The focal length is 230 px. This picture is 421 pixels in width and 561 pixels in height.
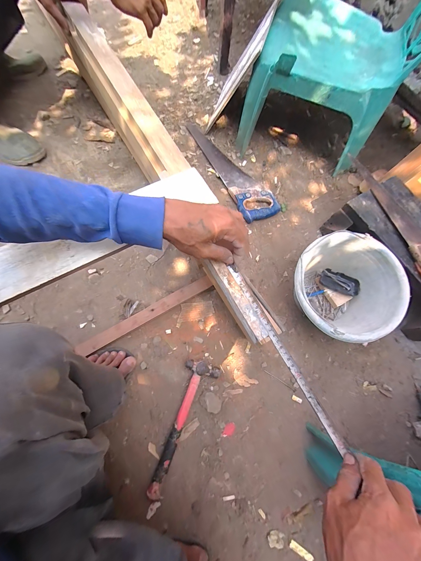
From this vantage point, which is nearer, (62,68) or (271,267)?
(271,267)

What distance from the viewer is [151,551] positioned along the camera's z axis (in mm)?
326

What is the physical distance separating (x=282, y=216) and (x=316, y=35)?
19.45 inches

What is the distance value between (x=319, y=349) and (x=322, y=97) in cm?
67.6

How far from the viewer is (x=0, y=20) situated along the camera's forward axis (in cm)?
65.0

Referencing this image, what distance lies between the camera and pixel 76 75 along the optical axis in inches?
33.98

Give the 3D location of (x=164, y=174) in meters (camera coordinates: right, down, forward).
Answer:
(-0.086, -0.198, 0.422)

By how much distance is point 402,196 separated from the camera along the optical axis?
60.5 cm

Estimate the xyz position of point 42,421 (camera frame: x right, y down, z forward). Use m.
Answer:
(-0.141, 0.118, 0.189)

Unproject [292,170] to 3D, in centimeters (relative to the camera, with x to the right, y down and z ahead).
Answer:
(28.7, -38.3, 78.6)

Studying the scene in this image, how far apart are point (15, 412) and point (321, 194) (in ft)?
2.890

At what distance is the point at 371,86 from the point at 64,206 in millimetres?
783

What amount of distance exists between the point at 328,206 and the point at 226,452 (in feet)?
2.550

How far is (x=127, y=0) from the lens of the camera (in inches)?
20.21

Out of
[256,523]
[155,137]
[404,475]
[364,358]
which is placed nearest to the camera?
[404,475]

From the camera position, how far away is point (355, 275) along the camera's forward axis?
626mm

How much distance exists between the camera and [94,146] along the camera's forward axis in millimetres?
792

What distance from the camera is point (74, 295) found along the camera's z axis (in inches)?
25.93

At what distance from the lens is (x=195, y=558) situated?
475 millimetres

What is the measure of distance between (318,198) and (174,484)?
35.74 inches

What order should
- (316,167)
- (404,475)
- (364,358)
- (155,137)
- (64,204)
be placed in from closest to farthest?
(64,204), (404,475), (155,137), (364,358), (316,167)

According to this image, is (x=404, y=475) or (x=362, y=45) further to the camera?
(x=362, y=45)

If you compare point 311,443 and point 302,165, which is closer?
point 311,443
